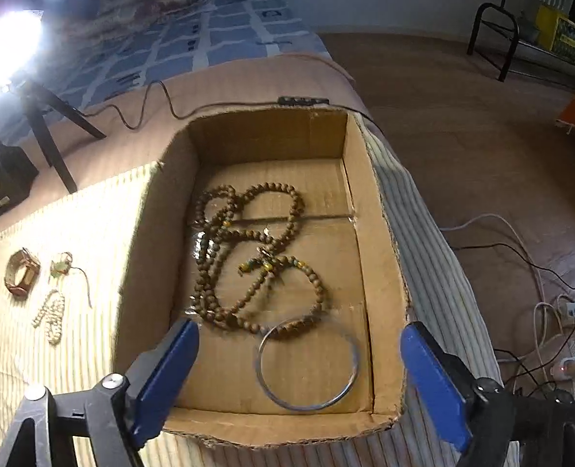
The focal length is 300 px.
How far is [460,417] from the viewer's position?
2.28 inches

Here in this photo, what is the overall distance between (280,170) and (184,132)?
4.12 inches

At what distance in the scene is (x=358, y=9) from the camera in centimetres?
128.0

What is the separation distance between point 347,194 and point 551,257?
72.1cm

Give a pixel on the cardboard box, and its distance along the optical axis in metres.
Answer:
[384,242], 0.191 metres

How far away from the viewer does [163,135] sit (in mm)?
375

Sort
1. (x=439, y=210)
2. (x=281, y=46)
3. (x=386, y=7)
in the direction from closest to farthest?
1. (x=281, y=46)
2. (x=439, y=210)
3. (x=386, y=7)

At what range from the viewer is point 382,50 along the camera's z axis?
122.7 centimetres

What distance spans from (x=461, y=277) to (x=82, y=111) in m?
0.703

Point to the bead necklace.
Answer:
(246, 252)

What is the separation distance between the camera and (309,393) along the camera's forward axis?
0.616 ft

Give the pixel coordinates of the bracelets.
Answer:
(23,286)

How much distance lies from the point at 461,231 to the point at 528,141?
641mm

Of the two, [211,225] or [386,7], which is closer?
[211,225]

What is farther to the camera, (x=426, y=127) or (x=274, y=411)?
(x=426, y=127)

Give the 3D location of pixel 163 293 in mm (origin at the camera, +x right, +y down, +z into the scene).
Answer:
(-99, 47, 221)

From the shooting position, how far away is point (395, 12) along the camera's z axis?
4.237ft

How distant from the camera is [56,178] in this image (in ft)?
1.184

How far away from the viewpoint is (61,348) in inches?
8.40

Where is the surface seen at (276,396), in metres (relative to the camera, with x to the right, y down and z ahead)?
(-0.009, 0.114, 0.188)
